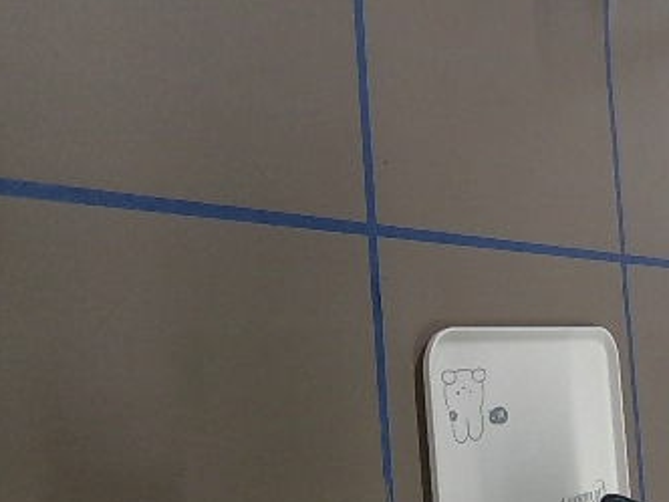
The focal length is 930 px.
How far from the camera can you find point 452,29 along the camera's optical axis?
868 millimetres

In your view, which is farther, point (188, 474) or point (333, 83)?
point (333, 83)

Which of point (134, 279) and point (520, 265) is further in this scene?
point (520, 265)

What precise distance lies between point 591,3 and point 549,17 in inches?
3.93

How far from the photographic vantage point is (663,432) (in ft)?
3.42

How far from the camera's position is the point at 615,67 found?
107.1 centimetres

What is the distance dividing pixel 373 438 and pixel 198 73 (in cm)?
29.8

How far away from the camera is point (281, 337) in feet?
2.22

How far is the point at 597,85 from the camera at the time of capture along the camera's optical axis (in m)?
1.04

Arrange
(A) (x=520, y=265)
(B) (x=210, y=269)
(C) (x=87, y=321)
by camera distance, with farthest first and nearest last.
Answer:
(A) (x=520, y=265) → (B) (x=210, y=269) → (C) (x=87, y=321)

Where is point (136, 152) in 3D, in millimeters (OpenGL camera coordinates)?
(-124, 61, -620)

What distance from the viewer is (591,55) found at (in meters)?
1.04

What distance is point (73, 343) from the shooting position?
0.57 m

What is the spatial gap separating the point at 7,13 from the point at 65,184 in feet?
0.33

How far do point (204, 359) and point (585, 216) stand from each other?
512mm

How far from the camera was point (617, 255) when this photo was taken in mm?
1022

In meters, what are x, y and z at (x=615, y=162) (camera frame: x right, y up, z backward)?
(0.317, 0.101, -1.044)

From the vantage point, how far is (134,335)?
23.52 inches

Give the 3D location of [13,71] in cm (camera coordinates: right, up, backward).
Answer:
(-18.2, 10.1, -57.2)

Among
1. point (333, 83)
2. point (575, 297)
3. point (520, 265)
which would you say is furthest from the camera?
point (575, 297)

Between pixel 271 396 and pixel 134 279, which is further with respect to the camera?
pixel 271 396

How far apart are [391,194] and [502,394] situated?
0.21 m

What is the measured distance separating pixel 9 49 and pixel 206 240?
0.535 ft
